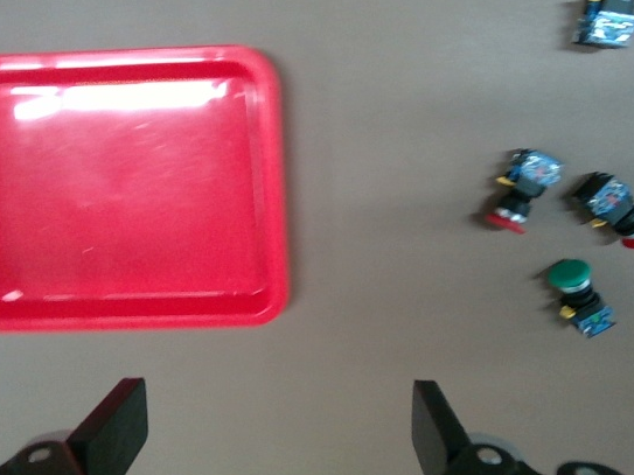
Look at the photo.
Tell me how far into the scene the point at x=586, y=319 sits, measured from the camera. About 46.7 cm
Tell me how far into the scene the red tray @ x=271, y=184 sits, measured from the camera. About 41.5 cm
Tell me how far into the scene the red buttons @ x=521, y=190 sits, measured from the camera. About 42.6 cm
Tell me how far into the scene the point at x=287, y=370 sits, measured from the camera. About 50.8 cm
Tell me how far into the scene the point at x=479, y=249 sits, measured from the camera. About 47.1 cm
